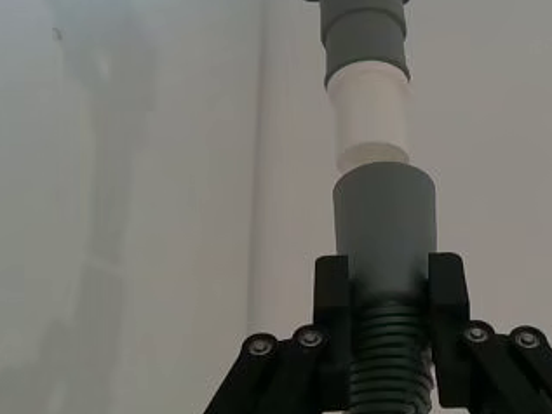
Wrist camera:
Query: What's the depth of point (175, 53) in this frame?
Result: 48.4 cm
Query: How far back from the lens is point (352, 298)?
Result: 16.5 cm
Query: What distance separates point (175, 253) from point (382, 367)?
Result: 27.7 cm
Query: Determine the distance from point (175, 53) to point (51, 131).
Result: 15.6 cm
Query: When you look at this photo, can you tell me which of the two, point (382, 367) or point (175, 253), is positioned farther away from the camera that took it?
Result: Point (175, 253)
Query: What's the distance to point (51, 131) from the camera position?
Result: 35.0 cm
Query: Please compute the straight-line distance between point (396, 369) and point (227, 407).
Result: 3.9 cm
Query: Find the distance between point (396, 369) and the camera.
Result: 15.4 cm
